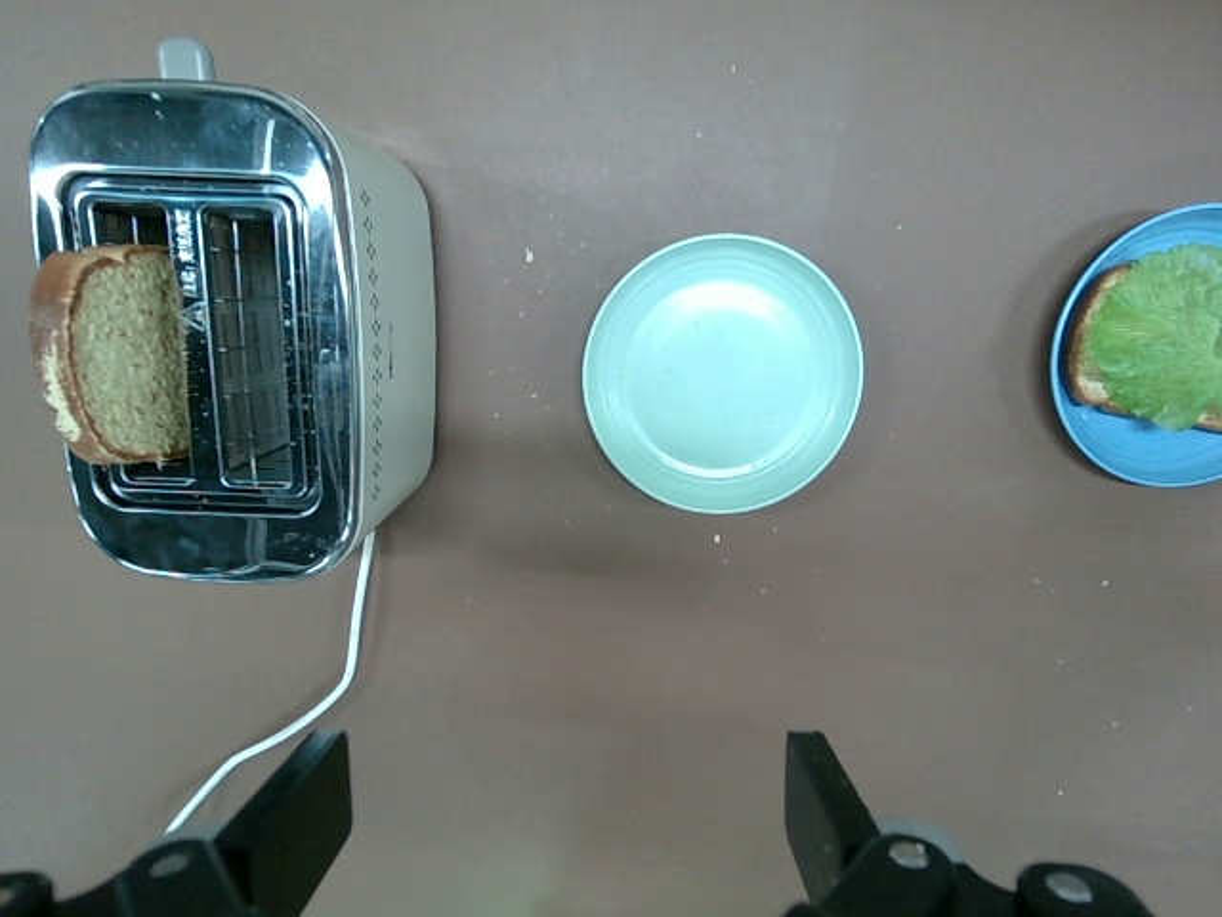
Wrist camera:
Q1. If one sentence says the lettuce is not left of centre and another says the lettuce is not right of centre, which sentence is wrong, the second or the first?
A1. The second

Q2. When swapping the lettuce and the toaster, which object travels toward the right of the frame: the lettuce or the toaster?
A2. The toaster

Q3. With x growing to the right, is centre_x minus the toaster's x less than zero?
A3. No

